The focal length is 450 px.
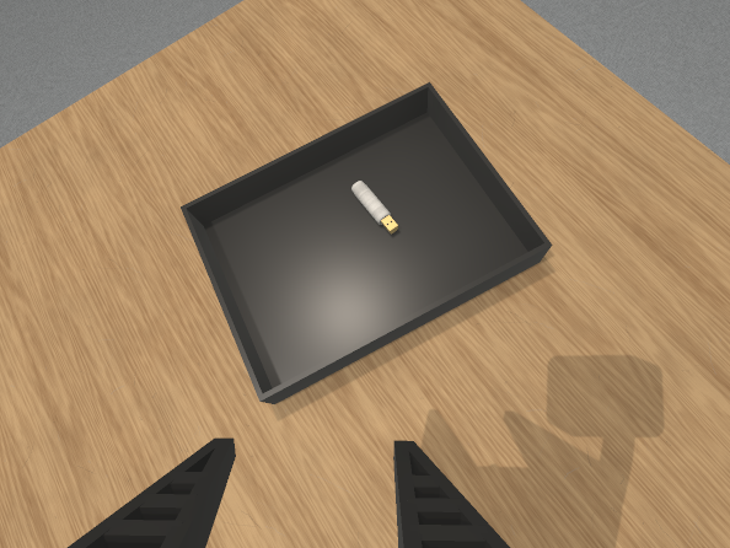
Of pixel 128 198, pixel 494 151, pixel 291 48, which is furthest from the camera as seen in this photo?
pixel 291 48

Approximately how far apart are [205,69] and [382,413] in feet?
1.20

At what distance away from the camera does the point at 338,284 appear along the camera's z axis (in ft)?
1.13

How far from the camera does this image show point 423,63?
0.41 m

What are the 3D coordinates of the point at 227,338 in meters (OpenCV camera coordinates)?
(-0.106, 0.050, 0.343)

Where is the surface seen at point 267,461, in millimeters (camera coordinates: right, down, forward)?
(-68, 131, 310)

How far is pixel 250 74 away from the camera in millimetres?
430

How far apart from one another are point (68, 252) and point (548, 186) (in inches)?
16.08

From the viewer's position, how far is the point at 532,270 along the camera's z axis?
0.34 meters

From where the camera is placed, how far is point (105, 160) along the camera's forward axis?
414mm

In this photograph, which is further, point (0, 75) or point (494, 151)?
point (0, 75)

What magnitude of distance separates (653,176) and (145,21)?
6.444ft

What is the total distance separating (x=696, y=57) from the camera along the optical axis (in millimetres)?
1405

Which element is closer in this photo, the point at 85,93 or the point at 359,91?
the point at 359,91

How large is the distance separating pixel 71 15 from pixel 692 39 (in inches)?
89.12

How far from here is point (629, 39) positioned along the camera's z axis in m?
1.45

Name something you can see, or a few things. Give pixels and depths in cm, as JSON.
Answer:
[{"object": "tray", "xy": [337, 258], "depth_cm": 35.2}, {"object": "plug", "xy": [374, 207], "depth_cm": 35.2}]

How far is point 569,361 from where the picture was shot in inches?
12.23
